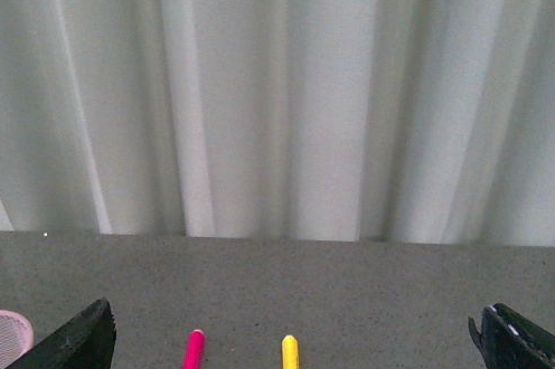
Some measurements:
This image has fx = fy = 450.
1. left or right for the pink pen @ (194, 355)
Left.
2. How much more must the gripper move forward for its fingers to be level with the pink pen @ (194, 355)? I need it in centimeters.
23.9 centimeters.
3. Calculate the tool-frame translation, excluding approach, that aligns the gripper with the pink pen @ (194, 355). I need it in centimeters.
6.8 centimeters to the left and 27.3 centimeters down.
